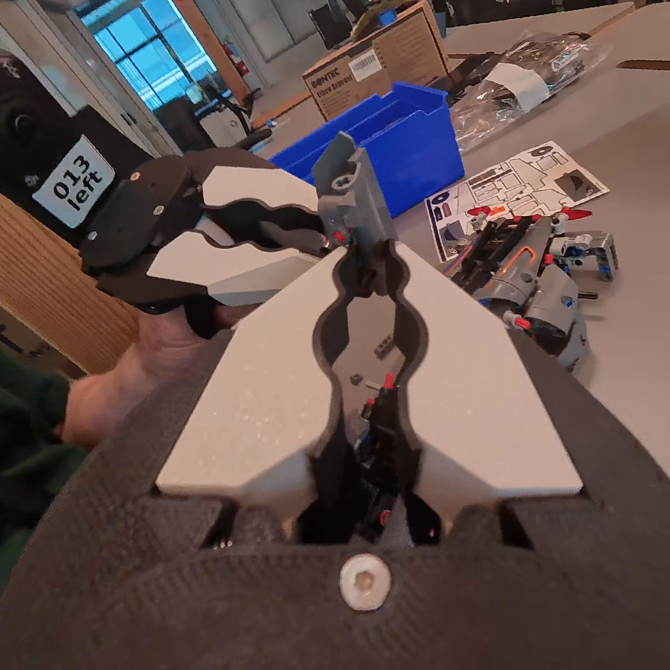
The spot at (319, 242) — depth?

20.8 cm

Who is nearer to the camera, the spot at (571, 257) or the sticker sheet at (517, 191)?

the spot at (571, 257)

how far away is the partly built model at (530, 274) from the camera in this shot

25.4 cm

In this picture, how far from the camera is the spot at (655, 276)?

26.4 cm

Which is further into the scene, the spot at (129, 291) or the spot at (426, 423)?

the spot at (129, 291)

